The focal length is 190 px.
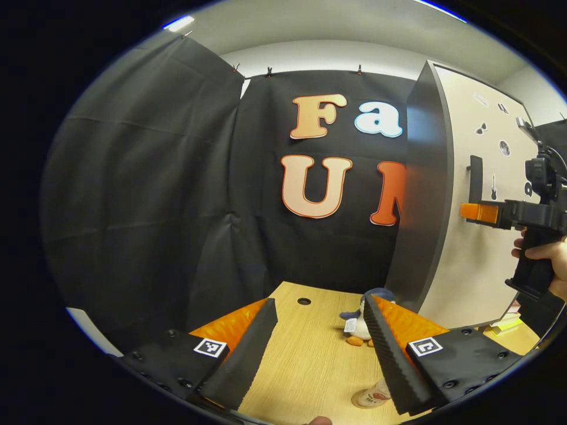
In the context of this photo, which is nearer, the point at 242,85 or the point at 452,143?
the point at 452,143

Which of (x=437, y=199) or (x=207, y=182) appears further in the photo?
(x=207, y=182)

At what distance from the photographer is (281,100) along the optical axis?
101.1 cm

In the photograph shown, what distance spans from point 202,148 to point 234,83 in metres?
0.616

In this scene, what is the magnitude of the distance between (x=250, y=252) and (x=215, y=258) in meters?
0.219

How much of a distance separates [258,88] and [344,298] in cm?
154.8

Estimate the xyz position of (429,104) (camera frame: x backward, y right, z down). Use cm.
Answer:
(-33.5, 38.7, -36.2)

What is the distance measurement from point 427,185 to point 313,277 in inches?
31.65

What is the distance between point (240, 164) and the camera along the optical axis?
1102mm

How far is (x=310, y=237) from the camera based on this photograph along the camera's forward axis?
0.978 meters

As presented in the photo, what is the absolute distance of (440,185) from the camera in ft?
1.027

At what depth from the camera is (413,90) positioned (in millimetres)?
461

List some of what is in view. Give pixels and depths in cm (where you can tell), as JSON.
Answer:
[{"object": "cabinet", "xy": [424, 194], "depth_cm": 42.5}, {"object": "wooden table", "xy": [308, 354], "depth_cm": 45.3}, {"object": "round printed coaster", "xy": [370, 399]}, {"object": "small plush toy", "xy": [358, 324], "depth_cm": 48.8}]

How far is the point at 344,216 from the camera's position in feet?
2.970

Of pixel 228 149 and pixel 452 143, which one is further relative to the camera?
pixel 228 149

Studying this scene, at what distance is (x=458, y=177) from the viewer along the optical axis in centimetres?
26.1

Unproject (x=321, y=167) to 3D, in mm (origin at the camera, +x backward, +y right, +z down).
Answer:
(-936, 186, -259)

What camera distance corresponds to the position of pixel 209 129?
3.077 ft
